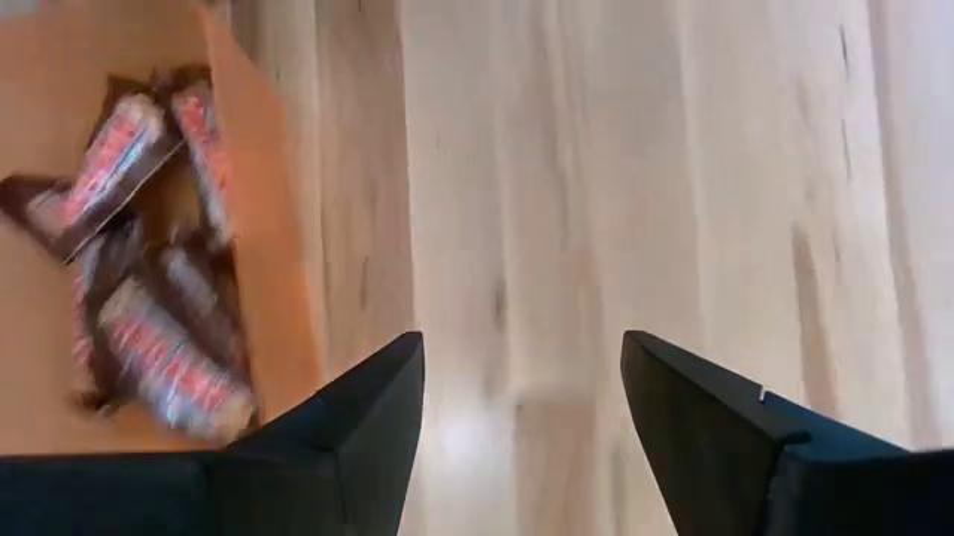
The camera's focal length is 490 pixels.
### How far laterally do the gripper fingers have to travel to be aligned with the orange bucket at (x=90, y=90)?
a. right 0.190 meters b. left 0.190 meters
b

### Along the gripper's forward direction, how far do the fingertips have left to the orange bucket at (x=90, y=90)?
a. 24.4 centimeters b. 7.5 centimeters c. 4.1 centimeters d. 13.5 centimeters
d

